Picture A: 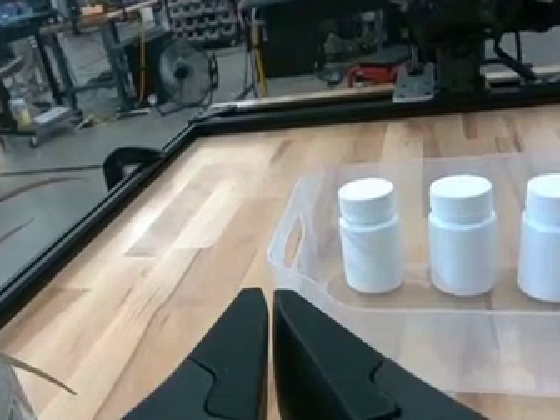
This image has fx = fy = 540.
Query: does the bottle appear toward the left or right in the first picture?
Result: right
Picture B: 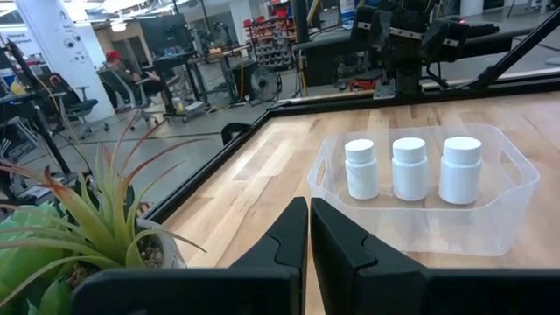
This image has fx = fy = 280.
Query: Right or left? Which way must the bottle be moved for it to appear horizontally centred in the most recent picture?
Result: left
